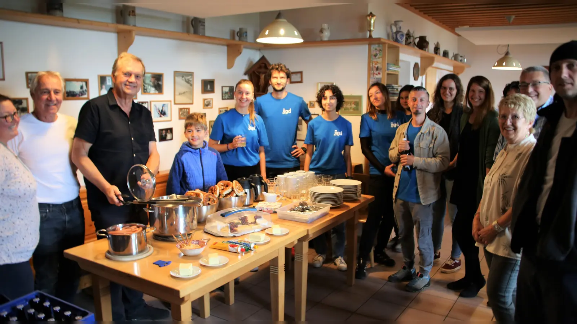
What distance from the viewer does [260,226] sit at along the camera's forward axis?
87.4 inches

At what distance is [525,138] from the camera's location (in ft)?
6.73

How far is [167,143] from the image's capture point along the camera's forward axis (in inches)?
170

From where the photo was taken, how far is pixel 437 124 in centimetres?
310

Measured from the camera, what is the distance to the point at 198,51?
182 inches

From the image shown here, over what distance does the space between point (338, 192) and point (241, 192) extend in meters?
0.67

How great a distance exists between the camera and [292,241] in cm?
223

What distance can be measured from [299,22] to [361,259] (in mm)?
3252

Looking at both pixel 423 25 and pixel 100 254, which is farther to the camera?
pixel 423 25

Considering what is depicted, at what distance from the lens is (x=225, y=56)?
4988 millimetres

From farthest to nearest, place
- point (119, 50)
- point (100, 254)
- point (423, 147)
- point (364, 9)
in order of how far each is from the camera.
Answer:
point (364, 9) > point (119, 50) > point (423, 147) > point (100, 254)

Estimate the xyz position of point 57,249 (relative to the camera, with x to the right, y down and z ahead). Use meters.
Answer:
(-1.29, 0.49, 2.30)

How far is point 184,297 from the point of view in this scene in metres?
1.57

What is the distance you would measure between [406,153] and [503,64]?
12.0ft

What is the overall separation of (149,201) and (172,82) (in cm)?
279

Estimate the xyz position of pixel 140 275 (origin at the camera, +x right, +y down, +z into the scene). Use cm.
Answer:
(-59, 45, 162)

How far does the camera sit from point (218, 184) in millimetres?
2545

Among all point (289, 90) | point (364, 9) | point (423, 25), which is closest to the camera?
point (364, 9)

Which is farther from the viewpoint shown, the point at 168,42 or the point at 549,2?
the point at 168,42

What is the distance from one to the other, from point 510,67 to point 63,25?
565cm

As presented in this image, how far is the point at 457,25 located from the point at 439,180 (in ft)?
15.7

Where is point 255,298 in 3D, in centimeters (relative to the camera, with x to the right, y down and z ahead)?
(-25, 103, 311)

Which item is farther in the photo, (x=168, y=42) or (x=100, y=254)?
(x=168, y=42)
